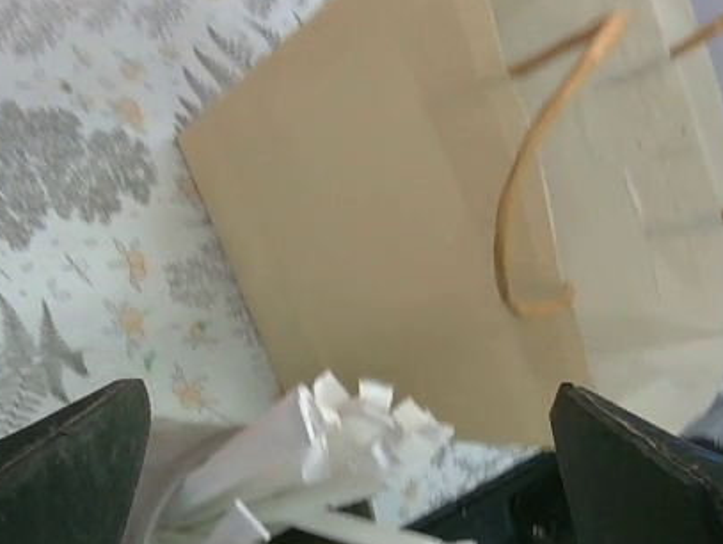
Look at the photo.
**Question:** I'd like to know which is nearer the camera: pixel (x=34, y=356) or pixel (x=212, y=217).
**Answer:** Pixel (x=34, y=356)

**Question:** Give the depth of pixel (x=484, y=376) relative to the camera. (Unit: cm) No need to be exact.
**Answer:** Around 31cm

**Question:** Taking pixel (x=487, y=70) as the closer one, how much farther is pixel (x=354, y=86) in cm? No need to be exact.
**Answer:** Around 6cm

